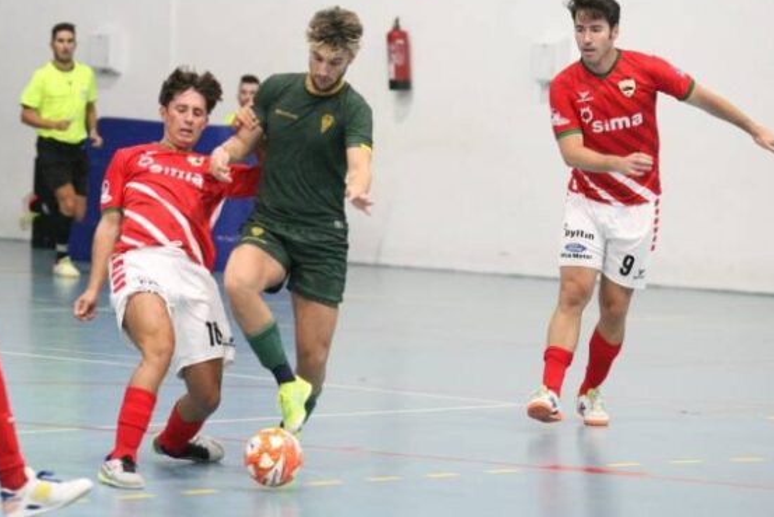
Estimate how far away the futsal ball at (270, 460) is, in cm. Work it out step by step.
Opposite edges: (273, 426), (273, 487)
Physical size ≈ 22.0 cm
Size in pixels = 487 − 426 = 61 px
Focal length ≈ 2750 px
Depth = focal length × physical size / size in pixels = 2750 × 22.0 / 61 = 991.8 cm
